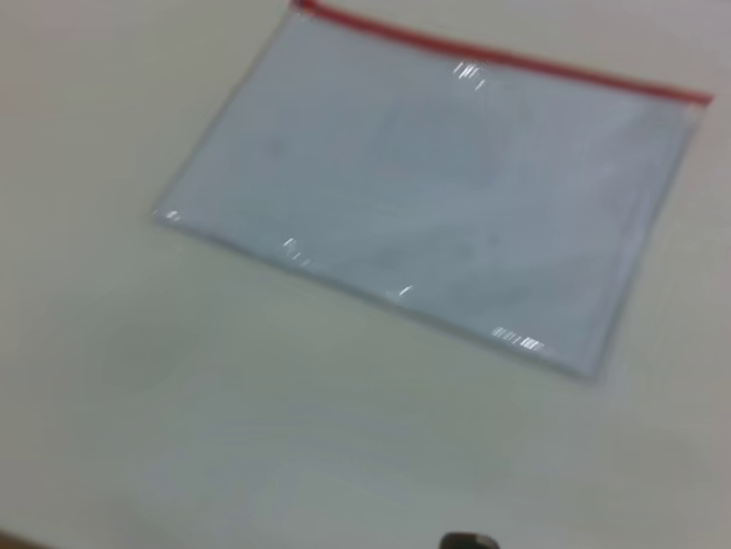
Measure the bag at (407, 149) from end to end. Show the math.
Physical size ≈ 30.8 cm
Edge pixels: (240, 88), (646, 237)
Size in the image = √((646 − 240)² + (237 − 88)²) = 432 px
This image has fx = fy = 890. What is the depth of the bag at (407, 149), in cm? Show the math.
Depth = focal length × physical size / size in the image = 890 × 30.8 / 432 = 63.5 cm
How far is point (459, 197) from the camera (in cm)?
61.2
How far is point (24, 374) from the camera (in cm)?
56.0
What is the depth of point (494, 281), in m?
0.578
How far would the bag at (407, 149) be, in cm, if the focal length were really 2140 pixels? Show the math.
Depth = focal length × physical size / size in the image = 2140 × 30.8 / 432 = 152.6 cm
